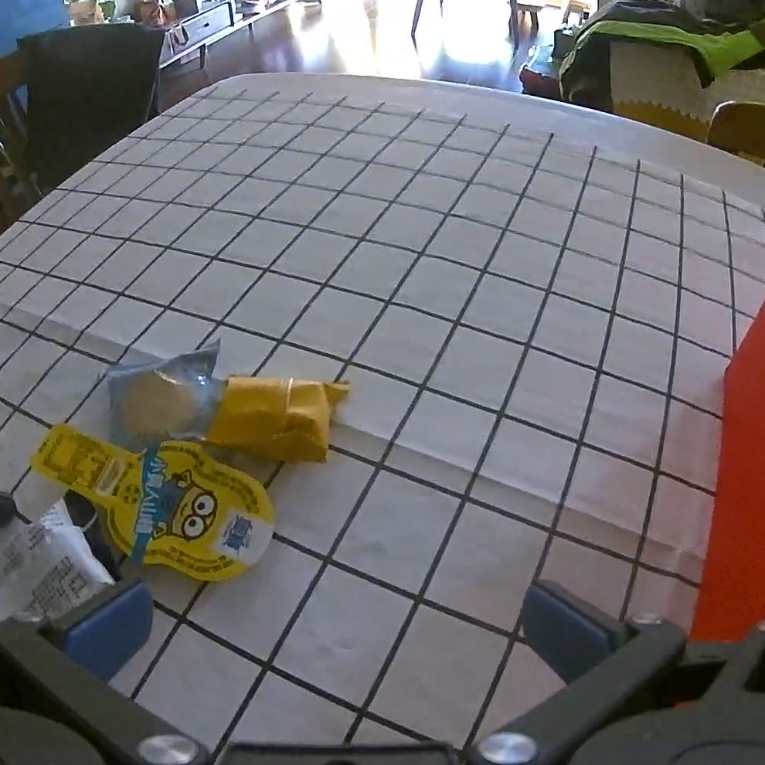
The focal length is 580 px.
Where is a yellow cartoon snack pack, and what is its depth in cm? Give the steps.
Position in the image: (178, 508)
Opposite edges: (121, 549), (186, 442)
Apparent size = √((186 - 121)² + (549 - 442)²) = 125 px
True size ≈ 5.2 cm
Depth = focal length · true size / apparent size = 580 · 5.2 / 125 = 24.1 cm
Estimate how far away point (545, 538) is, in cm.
22.0
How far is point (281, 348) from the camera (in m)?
0.286
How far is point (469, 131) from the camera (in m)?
0.412
